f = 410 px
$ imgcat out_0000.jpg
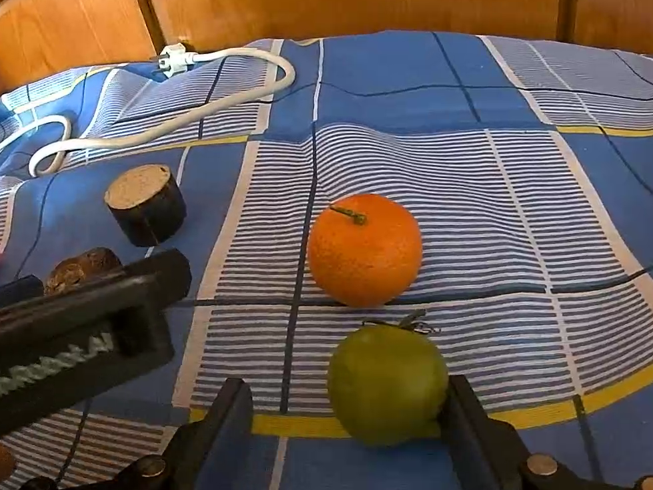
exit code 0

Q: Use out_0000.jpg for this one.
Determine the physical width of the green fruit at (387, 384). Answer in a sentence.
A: The green fruit at (387, 384) is roughly 3.3 cm across.
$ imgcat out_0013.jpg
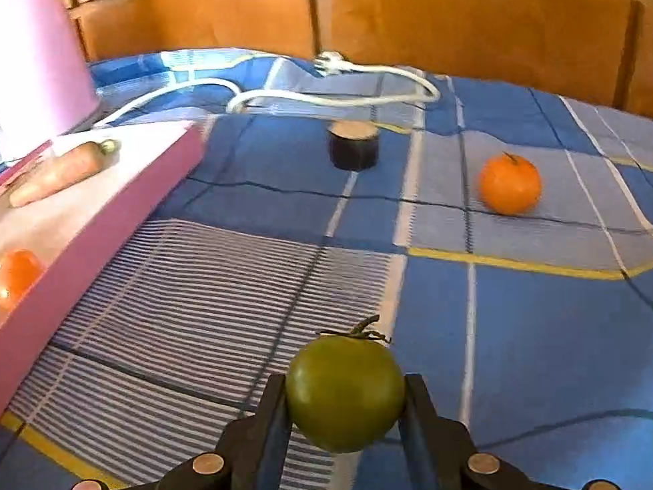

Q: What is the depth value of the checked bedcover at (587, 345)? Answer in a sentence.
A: From the lens, the checked bedcover at (587, 345) is about 16.3 cm away.
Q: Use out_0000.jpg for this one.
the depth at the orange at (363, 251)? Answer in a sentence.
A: Relative to the camera, the orange at (363, 251) sits at a depth of 12.7 cm.
